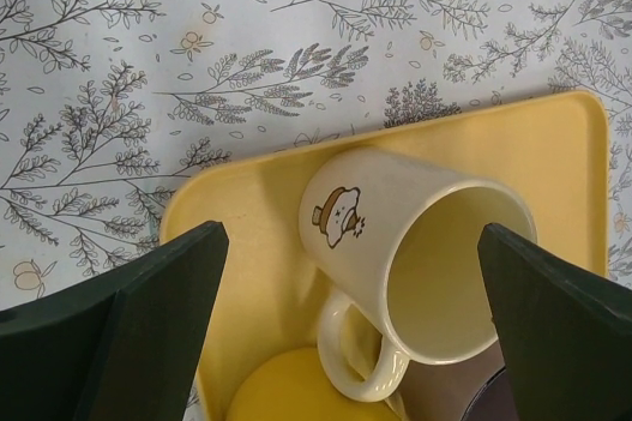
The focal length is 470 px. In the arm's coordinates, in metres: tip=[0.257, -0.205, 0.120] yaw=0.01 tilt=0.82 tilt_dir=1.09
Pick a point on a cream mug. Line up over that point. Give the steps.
Cream mug: pixel (390, 223)
Going straight down, the gripper lands at: (261, 176)
Error right in the picture ≈ 0.027 m
Error up in the picture ≈ -0.006 m
Picture right, in the arm's axes = (cos(yaw), sin(yaw)) = (cos(0.01), sin(0.01)) = (1.000, 0.010)
Picture up, in the arm's axes = (-sin(yaw), cos(yaw)) = (-0.010, 1.000)
Move = error right · picture right + error up · picture up = 0.027 · (1.000, 0.010) + (-0.006) · (-0.010, 1.000) = (0.027, -0.006) m
Target = tip + move = (0.257, -0.205) + (0.027, -0.006) = (0.284, -0.211) m
Length of the move = √(0.027² + (-0.006)²) = 0.028 m
Lined up before the move (within 0.02 m)? 0.028 ≥ 0.02, so no
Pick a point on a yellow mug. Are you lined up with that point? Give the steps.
Yellow mug: pixel (286, 409)
Going straight down, the gripper lands at: (261, 176)
Error right in the picture ≈ -0.005 m, ignoring height (the point only appears right of the landing spot because of the viewpoint)
Error up in the picture ≈ -0.102 m
Picture right, in the arm's axes = (cos(yaw), sin(yaw)) = (cos(0.01), sin(0.01)) = (1.000, 0.010)
Picture up, in the arm's axes = (-sin(yaw), cos(yaw)) = (-0.010, 1.000)
Move = error right · picture right + error up · picture up = -0.005 · (1.000, 0.010) + (-0.102) · (-0.010, 1.000) = (-0.004, -0.102) m
Target = tip + move = (0.257, -0.205) + (-0.004, -0.102) = (0.253, -0.307) m
Length of the move = √((-0.004)² + (-0.102)²) = 0.102 m
Lined up (within 0.02 m)? 0.102 ≥ 0.02, so no
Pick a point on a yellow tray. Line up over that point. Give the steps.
Yellow tray: pixel (542, 145)
Going straight down, the gripper lands at: (261, 176)
Error right in the picture ≈ 0.200 m
Error up in the picture ≈ 0.007 m
Picture right, in the arm's axes = (cos(yaw), sin(yaw)) = (cos(0.01), sin(0.01)) = (1.000, 0.010)
Picture up, in the arm's axes = (-sin(yaw), cos(yaw)) = (-0.010, 1.000)
Move = error right · picture right + error up · picture up = 0.200 · (1.000, 0.010) + 0.007 · (-0.010, 1.000) = (0.200, 0.009) m
Target = tip + move = (0.257, -0.205) + (0.200, 0.009) = (0.457, -0.196) m
Length of the move = √(0.200² + 0.009²) = 0.200 m
Lined up before the move (within 0.02 m)? 0.200 ≥ 0.02, so no
